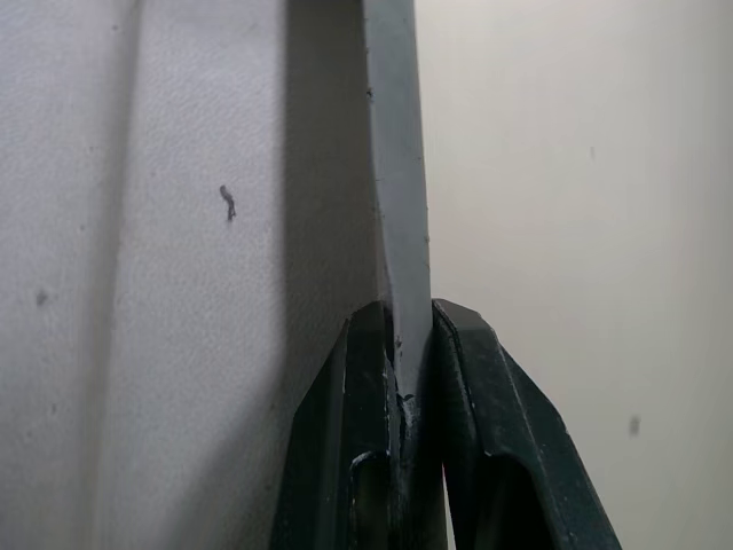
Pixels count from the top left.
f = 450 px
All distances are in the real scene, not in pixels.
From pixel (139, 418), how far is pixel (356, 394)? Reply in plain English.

They're about 4.5 cm apart.

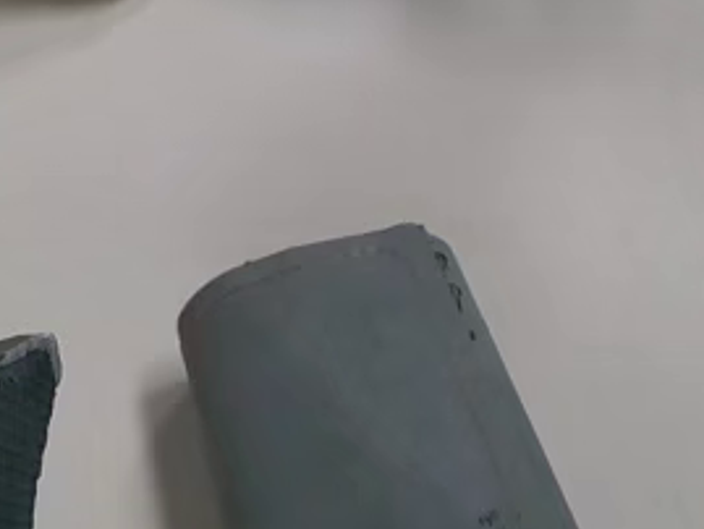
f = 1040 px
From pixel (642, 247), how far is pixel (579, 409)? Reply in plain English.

They're about 4.7 cm apart.

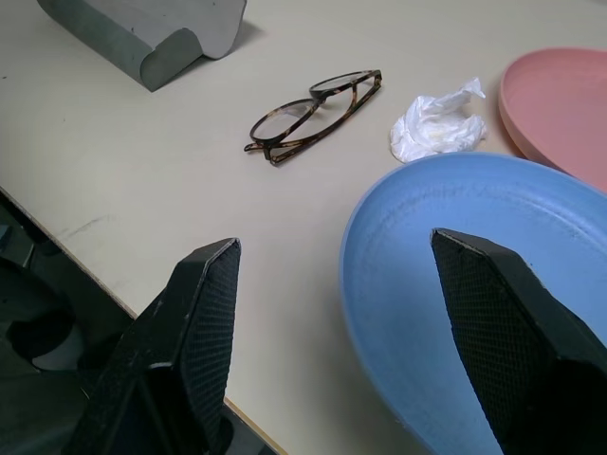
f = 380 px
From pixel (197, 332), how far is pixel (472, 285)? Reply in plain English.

They're about 5.7 cm apart.

